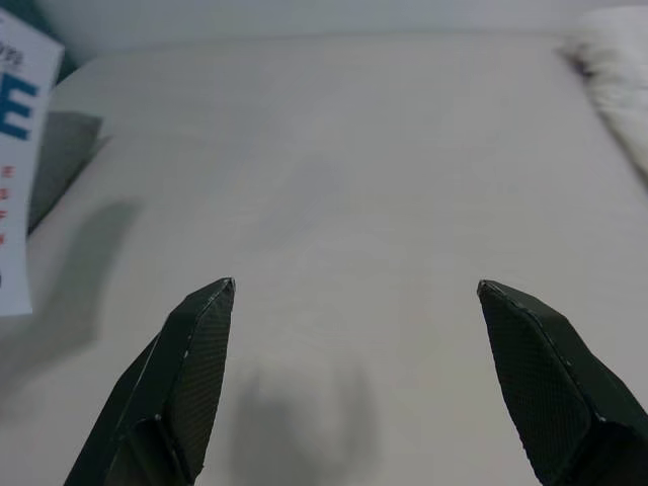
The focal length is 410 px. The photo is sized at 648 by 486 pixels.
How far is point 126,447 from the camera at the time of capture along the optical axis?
61 mm

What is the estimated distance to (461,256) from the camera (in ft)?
1.30

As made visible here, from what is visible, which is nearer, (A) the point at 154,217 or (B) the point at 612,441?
(B) the point at 612,441

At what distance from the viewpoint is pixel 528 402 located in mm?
83

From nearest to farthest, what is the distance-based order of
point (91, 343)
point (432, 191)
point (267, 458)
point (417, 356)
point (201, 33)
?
1. point (267, 458)
2. point (417, 356)
3. point (91, 343)
4. point (432, 191)
5. point (201, 33)

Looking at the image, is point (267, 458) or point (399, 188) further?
point (399, 188)

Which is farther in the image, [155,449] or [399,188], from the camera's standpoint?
[399,188]

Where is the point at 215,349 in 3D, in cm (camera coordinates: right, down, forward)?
(-2.6, 2.7, 9.2)

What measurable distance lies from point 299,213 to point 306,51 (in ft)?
1.56

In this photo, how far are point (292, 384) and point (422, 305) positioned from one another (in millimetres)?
136

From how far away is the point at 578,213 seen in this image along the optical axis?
1.378 feet

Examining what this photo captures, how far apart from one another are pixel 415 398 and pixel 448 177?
0.882ft

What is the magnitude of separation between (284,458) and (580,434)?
27.6cm

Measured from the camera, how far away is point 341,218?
452 mm

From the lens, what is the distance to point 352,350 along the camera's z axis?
0.34m

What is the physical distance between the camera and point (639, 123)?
0.47 m

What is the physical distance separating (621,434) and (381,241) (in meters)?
0.36

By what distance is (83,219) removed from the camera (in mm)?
536

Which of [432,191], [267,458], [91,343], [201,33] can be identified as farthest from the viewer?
[201,33]

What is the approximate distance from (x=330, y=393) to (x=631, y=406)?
11.03 inches

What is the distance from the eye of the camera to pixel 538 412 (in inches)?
3.12

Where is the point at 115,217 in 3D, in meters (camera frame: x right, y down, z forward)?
(-0.279, -0.020, 0.522)

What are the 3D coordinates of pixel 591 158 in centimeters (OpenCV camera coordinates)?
(31.7, -8.8, 47.4)
